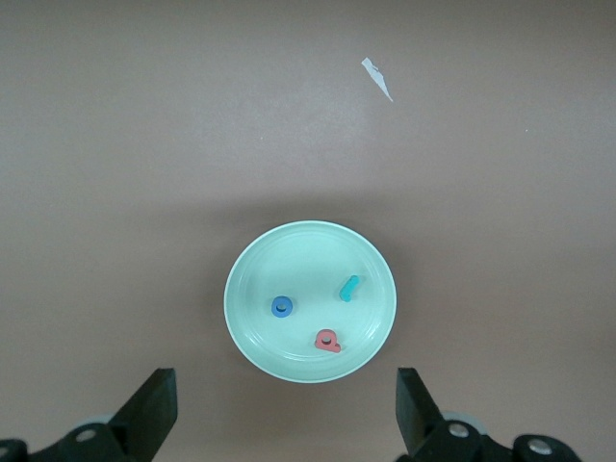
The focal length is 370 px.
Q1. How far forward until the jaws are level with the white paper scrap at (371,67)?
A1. 10.5 inches

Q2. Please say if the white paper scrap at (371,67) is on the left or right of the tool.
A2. right

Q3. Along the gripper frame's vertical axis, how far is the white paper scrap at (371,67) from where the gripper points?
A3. up by 8.8 inches

